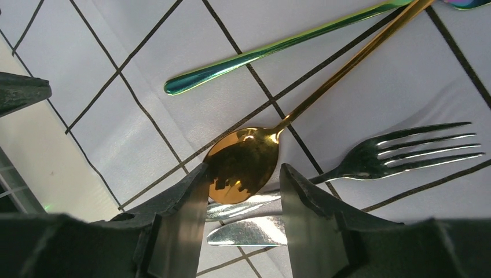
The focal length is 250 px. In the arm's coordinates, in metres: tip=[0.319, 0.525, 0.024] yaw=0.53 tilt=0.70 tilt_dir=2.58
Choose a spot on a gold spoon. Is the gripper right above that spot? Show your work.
Gold spoon: at (241, 159)
Where the gripper would land: (244, 167)
Error right in the image ≈ 0.000 m
Error up in the image ≈ 0.007 m
Image right, in the arm's axes = (cos(yaw), sin(yaw)) = (cos(0.53), sin(0.53)) = (0.863, 0.506)
Image up, in the arm's axes = (-sin(yaw), cos(yaw)) = (-0.506, 0.863)
Move = error right × image right + error up × image up = 0.000 × (0.863, 0.506) + 0.007 × (-0.506, 0.863) = (-0.004, 0.006) m
Target = tip + move = (0.319, 0.525) + (-0.004, 0.006) = (0.315, 0.531) m
Distance to move = √((-0.004)² + 0.006²) = 0.007 m
Lined up (within 0.02 m)? 0.007 < 0.02, so yes
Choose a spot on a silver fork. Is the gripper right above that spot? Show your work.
Silver fork: at (365, 165)
Where the gripper would land: (244, 167)
Error right in the image ≈ 0.065 m
Error up in the image ≈ 0.007 m
Image right, in the arm's axes = (cos(yaw), sin(yaw)) = (cos(0.53), sin(0.53)) = (0.863, 0.506)
Image up, in the arm's axes = (-sin(yaw), cos(yaw)) = (-0.506, 0.863)
Move = error right × image right + error up × image up = 0.065 × (0.863, 0.506) + 0.007 × (-0.506, 0.863) = (0.053, 0.039) m
Target = tip + move = (0.319, 0.525) + (0.053, 0.039) = (0.372, 0.564) m
Distance to move = √(0.053² + 0.039²) = 0.066 m
Lined up (within 0.02 m)? 0.066 ≥ 0.02, so no
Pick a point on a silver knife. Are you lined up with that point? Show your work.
Silver knife: at (256, 231)
Where the gripper would land: (244, 167)
Error right in the image ≈ 0.004 m
Error up in the image ≈ -0.050 m
Image right, in the arm's axes = (cos(yaw), sin(yaw)) = (cos(0.53), sin(0.53)) = (0.863, 0.506)
Image up, in the arm's axes = (-sin(yaw), cos(yaw)) = (-0.506, 0.863)
Move = error right × image right + error up × image up = 0.004 × (0.863, 0.506) + (-0.050) × (-0.506, 0.863) = (0.029, -0.041) m
Target = tip + move = (0.319, 0.525) + (0.029, -0.041) = (0.348, 0.484) m
Distance to move = √(0.029² + (-0.041)²) = 0.050 m
Lined up (within 0.02 m)? 0.050 ≥ 0.02, so no
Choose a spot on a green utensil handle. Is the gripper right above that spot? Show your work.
Green utensil handle: at (195, 77)
Where the gripper would land: (244, 167)
Error right in the image ≈ -0.037 m
Error up in the image ≈ 0.051 m
Image right, in the arm's axes = (cos(yaw), sin(yaw)) = (cos(0.53), sin(0.53)) = (0.863, 0.506)
Image up, in the arm's axes = (-sin(yaw), cos(yaw)) = (-0.506, 0.863)
Move = error right × image right + error up × image up = -0.037 × (0.863, 0.506) + 0.051 × (-0.506, 0.863) = (-0.058, 0.025) m
Target = tip + move = (0.319, 0.525) + (-0.058, 0.025) = (0.261, 0.550) m
Distance to move = √((-0.058)² + 0.025²) = 0.063 m
Lined up (within 0.02 m)? 0.063 ≥ 0.02, so no
